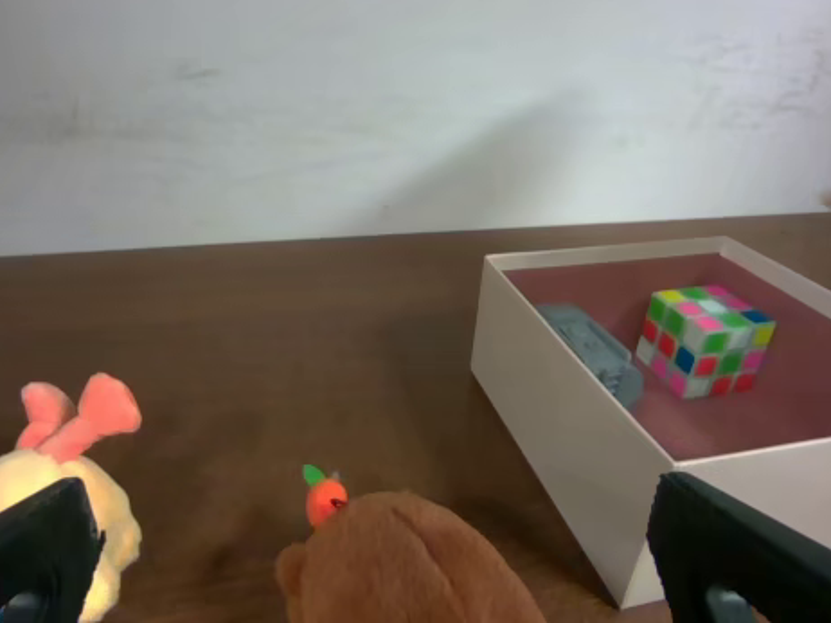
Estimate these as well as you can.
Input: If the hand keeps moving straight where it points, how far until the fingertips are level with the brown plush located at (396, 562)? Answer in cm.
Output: about 6.1cm
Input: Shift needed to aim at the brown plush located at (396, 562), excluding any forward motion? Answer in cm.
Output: right: 0.6cm, down: 8.6cm
